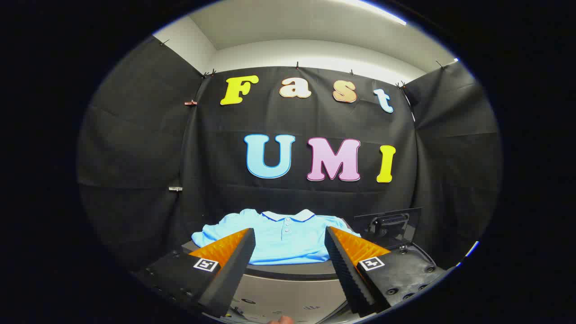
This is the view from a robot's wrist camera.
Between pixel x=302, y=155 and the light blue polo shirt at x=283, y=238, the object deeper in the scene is pixel x=302, y=155.
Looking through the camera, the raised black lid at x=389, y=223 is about 17 inches away.
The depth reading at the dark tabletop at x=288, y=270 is 7 inches.
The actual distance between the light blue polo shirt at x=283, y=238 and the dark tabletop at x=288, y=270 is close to 4 inches.
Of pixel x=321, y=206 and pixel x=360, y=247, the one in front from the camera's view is pixel x=360, y=247.
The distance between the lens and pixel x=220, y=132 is 36 inches.
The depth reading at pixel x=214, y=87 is 36 inches.
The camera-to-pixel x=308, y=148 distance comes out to 36 inches.
